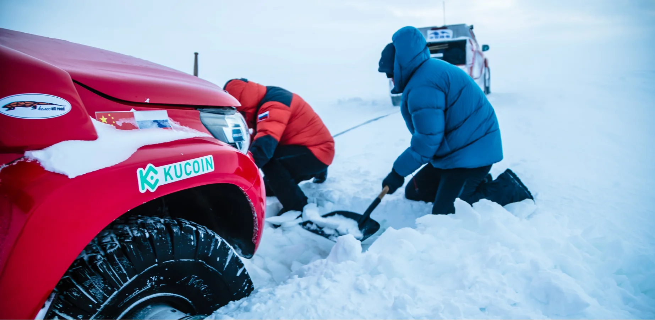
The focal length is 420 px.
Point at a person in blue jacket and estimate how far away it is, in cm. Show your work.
Pixel: (445, 130)
Opposite edges: (400, 30), (476, 201)
Apparent size = √((476 - 400)² + (201 - 30)²) = 187 px
Physical size ≈ 129.4 cm
Depth = focal length × physical size / apparent size = 420 × 129.4 / 187 = 290.6 cm
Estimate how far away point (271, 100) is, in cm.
331.1
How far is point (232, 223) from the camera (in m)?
2.107
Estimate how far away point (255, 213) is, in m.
2.001
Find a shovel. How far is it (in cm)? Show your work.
Pixel: (359, 218)
Opposite edges: (306, 229), (388, 191)
Apparent size = √((388 - 306)² + (229 - 191)²) = 90 px
Physical size ≈ 66.5 cm
Depth = focal length × physical size / apparent size = 420 × 66.5 / 90 = 310.3 cm
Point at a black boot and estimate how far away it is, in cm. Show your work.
Pixel: (506, 189)
Opposite edges: (480, 187), (529, 191)
Apparent size = √((529 - 480)² + (191 - 187)²) = 49 px
Physical size ≈ 36.1 cm
Depth = focal length × physical size / apparent size = 420 × 36.1 / 49 = 309.4 cm
